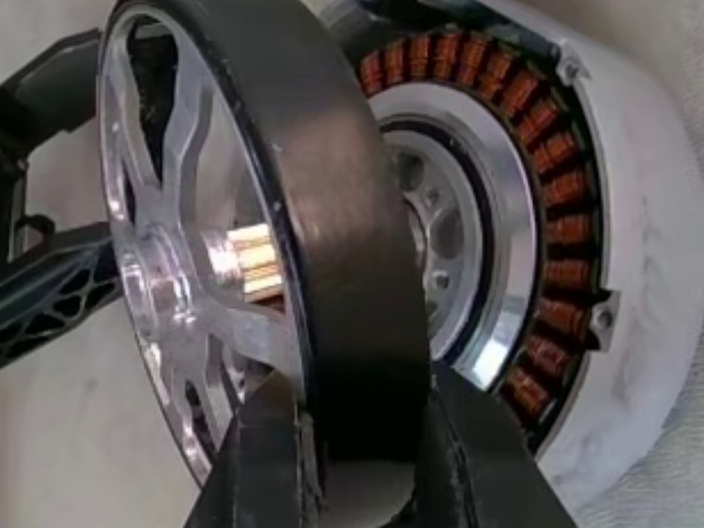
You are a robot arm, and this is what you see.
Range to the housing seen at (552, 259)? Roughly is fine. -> 13 cm
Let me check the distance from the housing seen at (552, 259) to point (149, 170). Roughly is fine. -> 6 cm
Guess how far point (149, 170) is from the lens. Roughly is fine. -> 14 cm
